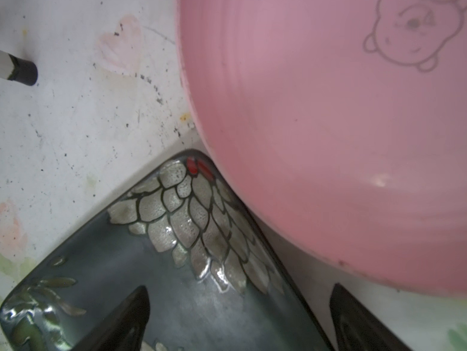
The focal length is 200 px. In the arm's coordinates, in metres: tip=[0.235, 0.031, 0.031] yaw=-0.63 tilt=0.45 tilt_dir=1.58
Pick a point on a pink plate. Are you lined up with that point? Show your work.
Pink plate: pixel (346, 131)
Going straight down, the gripper lands at: (243, 286)
Error right in the picture ~ 0.045 m
Error up in the picture ~ 0.072 m
Picture right, in the arm's axes = (cos(yaw), sin(yaw)) = (cos(-0.63), sin(-0.63)) = (0.808, -0.589)
Picture up, in the arm's axes = (-sin(yaw), cos(yaw)) = (0.589, 0.808)
Move = error right * picture right + error up * picture up = 0.045 * (0.808, -0.589) + 0.072 * (0.589, 0.808) = (0.079, 0.032) m
New position = tip + move = (0.235, 0.031) + (0.079, 0.032) = (0.314, 0.063) m
Length of the move = sqrt(0.079**2 + 0.032**2) = 0.085 m
Lined up (within 0.02 m)? 0.085 >= 0.02, so no
